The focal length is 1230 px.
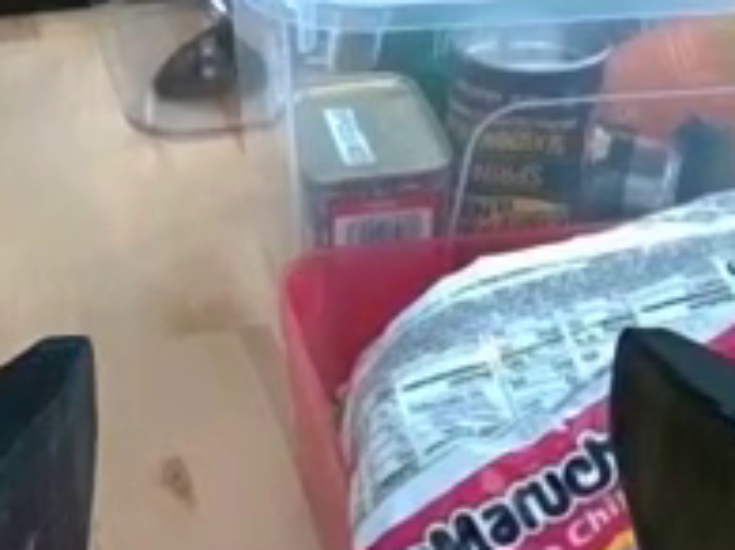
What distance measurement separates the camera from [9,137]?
545 mm

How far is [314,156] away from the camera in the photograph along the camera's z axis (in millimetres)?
361

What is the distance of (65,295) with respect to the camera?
0.449m

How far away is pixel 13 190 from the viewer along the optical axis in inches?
19.97

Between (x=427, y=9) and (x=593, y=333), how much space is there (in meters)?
0.101

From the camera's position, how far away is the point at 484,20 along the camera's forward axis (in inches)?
12.66

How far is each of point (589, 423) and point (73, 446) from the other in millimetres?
160

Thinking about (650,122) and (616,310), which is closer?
(616,310)

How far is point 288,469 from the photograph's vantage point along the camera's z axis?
15.13 inches

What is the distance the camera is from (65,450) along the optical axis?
0.303 ft

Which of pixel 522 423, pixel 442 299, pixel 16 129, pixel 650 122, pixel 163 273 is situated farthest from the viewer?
pixel 16 129

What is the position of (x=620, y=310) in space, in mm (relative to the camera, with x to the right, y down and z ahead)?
(52, 7, 265)

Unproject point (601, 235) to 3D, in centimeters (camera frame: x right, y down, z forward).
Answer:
(5.4, -1.0, 29.3)

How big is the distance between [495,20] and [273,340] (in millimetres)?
159

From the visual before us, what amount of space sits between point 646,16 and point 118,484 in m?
0.204

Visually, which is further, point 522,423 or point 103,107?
point 103,107

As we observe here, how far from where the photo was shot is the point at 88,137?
0.549 m

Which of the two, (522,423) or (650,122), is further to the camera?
(650,122)

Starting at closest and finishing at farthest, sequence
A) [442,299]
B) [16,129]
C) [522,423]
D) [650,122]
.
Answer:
[522,423]
[442,299]
[650,122]
[16,129]

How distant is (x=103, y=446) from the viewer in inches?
15.18

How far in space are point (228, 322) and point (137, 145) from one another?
14.1 cm

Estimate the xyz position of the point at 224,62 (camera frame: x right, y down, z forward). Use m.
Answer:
(-0.067, -0.100, 0.567)

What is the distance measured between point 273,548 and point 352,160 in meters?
0.114
